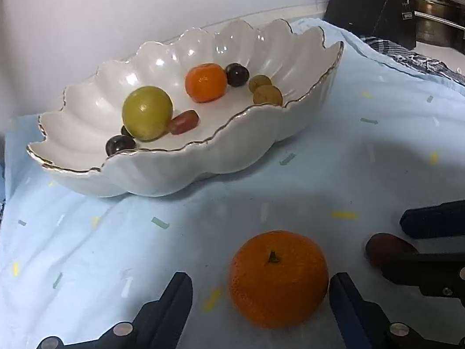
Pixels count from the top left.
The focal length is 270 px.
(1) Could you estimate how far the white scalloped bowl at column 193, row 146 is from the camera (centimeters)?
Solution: It's about 12.5 centimeters away.
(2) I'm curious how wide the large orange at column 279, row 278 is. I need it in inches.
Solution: Just about 1.8 inches.
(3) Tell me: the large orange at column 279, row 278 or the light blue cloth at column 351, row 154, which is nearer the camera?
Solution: the large orange
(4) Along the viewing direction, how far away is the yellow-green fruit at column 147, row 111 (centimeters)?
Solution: It's 20.4 centimeters away.
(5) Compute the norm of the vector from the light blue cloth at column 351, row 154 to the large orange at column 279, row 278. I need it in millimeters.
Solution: My estimate is 127 millimeters.
